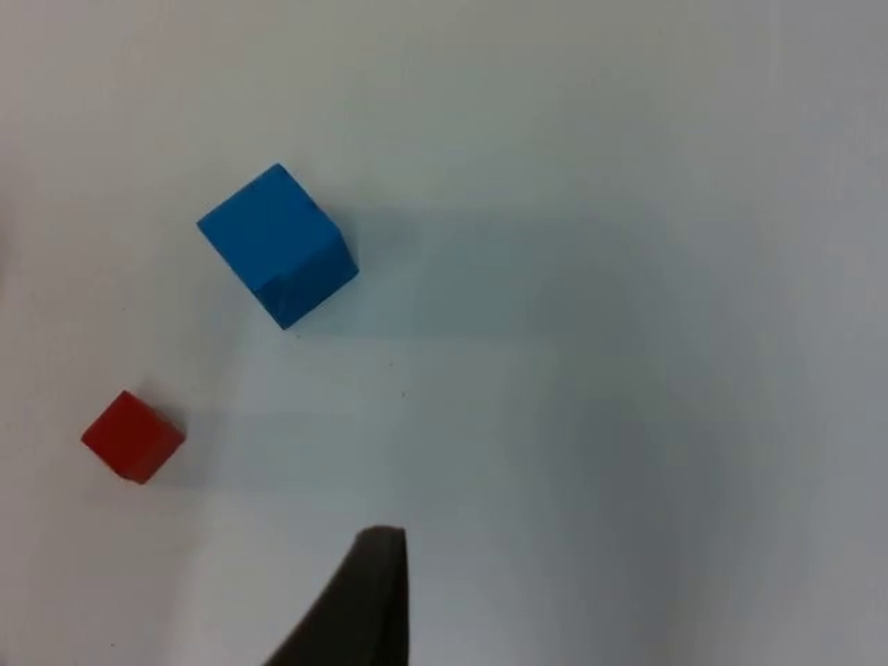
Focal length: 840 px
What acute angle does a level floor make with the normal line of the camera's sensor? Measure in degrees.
70
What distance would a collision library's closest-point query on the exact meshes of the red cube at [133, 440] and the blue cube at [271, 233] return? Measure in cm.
6.8
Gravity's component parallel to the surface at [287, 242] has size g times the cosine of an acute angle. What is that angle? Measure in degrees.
89
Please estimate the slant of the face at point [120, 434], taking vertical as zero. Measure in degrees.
85
